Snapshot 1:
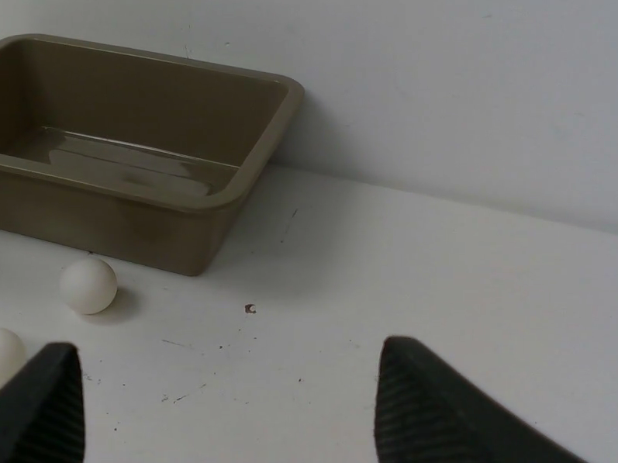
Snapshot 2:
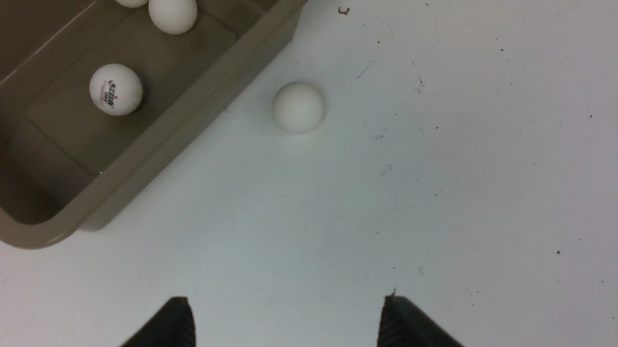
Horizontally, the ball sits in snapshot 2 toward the left.
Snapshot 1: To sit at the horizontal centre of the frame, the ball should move right.
